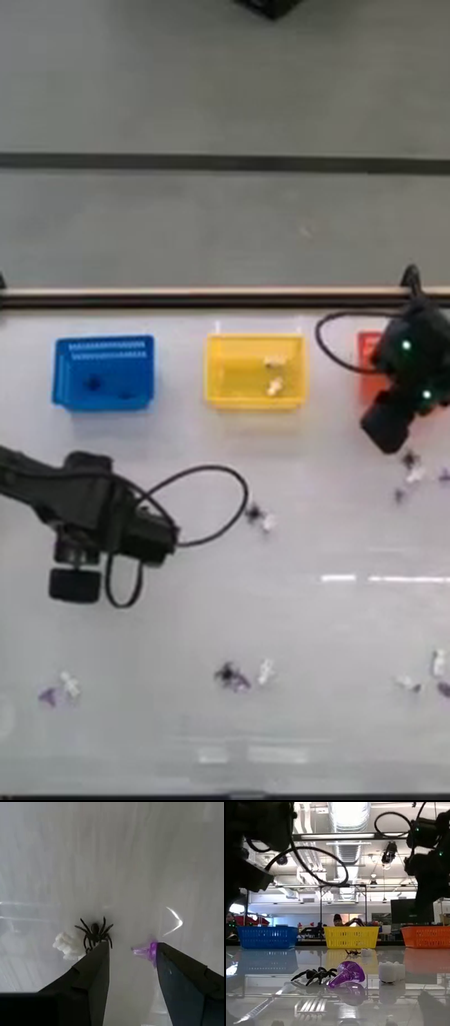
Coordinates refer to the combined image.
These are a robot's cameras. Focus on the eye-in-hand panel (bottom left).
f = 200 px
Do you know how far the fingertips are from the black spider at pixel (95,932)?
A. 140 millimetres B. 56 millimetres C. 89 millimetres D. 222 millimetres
B
